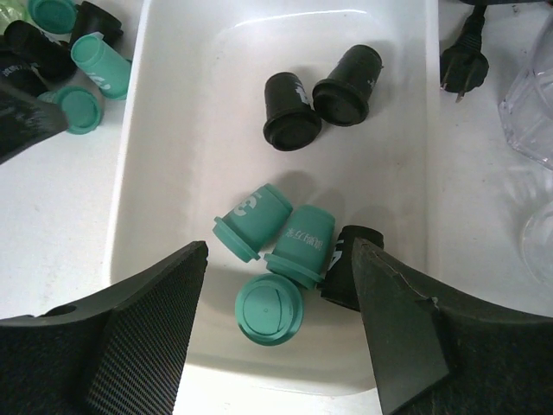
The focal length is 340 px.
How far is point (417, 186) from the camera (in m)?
0.165
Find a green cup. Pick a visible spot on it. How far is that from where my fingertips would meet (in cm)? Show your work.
Where the fingertips would meet: pixel (266, 250), depth ≈ 14.9 cm
Green cup: pixel (298, 257), depth ≈ 18.3 cm
Forward = object depth − fingertip depth = 18.3 − 14.9 = 3.4 cm
Right of the fingertips ≈ 1.6 cm
Down from the fingertips ≈ 0.8 cm
Distance = √(forward² + right² + down²) = √(3.4² + 1.6² + 0.8²) = 3.8 cm
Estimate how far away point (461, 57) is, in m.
0.191
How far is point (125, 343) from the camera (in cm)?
7.7
